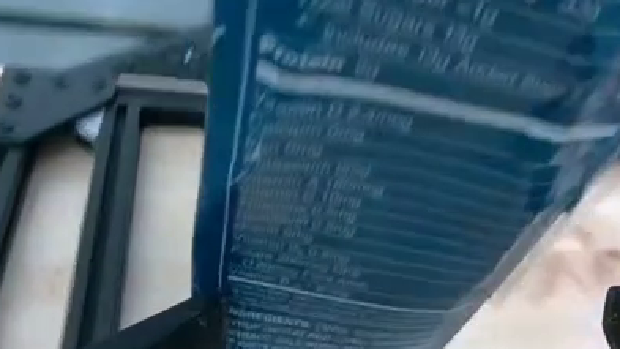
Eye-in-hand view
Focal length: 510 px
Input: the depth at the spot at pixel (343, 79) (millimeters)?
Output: 75 millimeters from the camera.
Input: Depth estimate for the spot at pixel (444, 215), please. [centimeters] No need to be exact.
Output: 9 centimeters, roughly.
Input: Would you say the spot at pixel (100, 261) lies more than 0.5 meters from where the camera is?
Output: No
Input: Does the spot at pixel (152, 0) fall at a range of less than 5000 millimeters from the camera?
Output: Yes
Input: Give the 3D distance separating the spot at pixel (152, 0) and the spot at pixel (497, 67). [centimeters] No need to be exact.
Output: That's roughly 214 centimeters.
